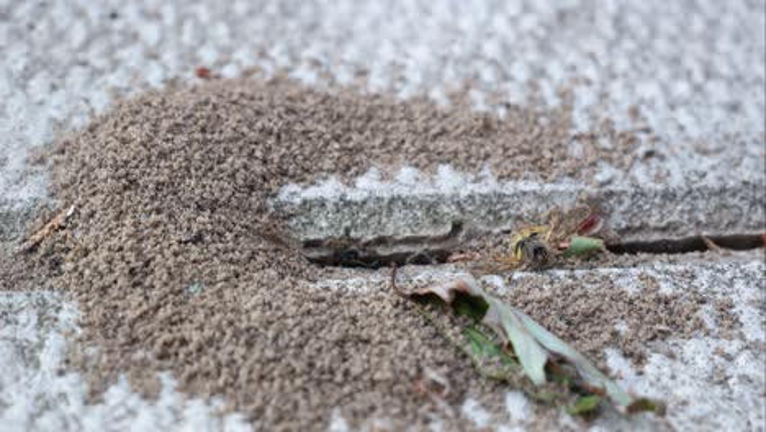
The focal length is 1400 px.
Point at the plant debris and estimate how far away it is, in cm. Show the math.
Position in the image: (522, 342)
Edge pixels: (395, 267), (653, 408)
Size in pixels = sqrt((653 - 395)**2 + (408 - 267)**2) = 294 px
Physical size ~ 3.8 cm
Depth = focal length * physical size / size in pixels = 1400 * 3.8 / 294 = 18.1 cm
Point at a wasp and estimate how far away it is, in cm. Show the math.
Position in the image: (555, 239)
Edge pixels: (500, 259), (601, 221)
Size in pixels = sqrt((601 - 500)**2 + (259 - 221)**2) = 108 px
Physical size ~ 1.6 cm
Depth = focal length * physical size / size in pixels = 1400 * 1.6 / 108 = 20.7 cm
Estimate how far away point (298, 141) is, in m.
0.214
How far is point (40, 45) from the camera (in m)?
0.233
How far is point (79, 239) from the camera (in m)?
0.192
